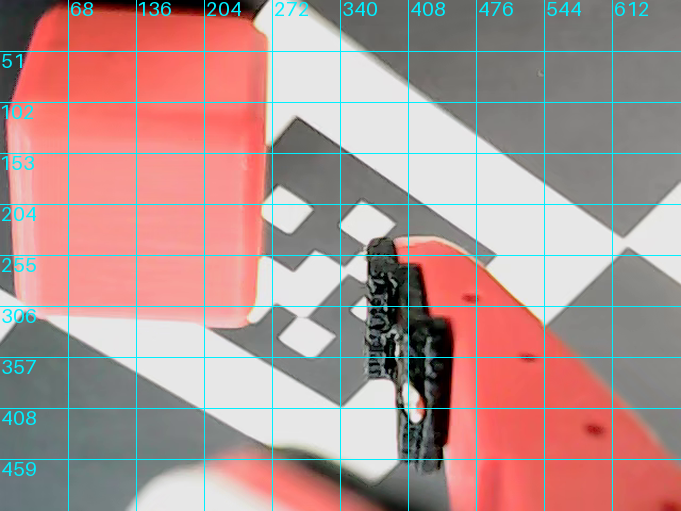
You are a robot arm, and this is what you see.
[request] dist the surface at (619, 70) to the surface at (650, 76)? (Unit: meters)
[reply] 0.008 m.
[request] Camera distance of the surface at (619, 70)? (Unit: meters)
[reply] 0.164 m.
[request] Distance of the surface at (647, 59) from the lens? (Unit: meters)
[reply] 0.162 m.
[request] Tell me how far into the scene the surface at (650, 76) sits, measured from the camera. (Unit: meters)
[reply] 0.164 m.
